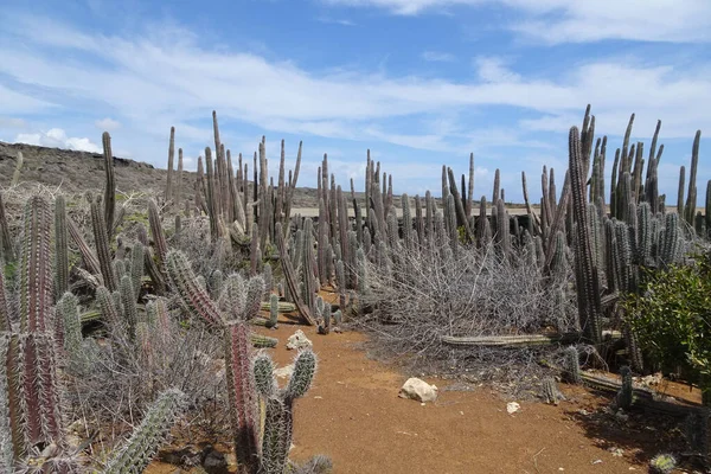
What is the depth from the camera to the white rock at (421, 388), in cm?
518.0
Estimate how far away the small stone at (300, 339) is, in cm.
677.0
